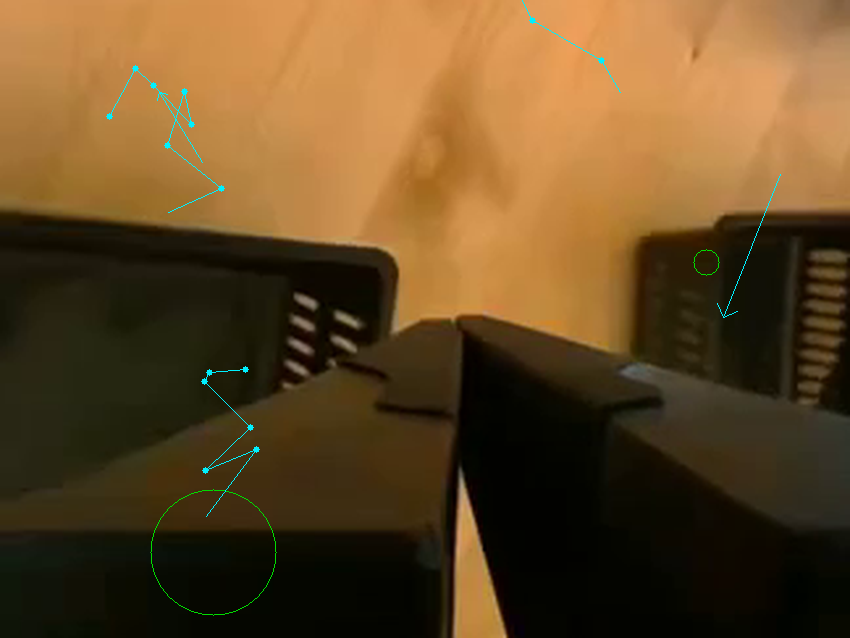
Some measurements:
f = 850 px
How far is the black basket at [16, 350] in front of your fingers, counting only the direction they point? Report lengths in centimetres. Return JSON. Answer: {"value_cm": 11.2}
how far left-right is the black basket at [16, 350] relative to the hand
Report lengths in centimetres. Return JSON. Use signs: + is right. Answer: {"right_cm": -10.7}
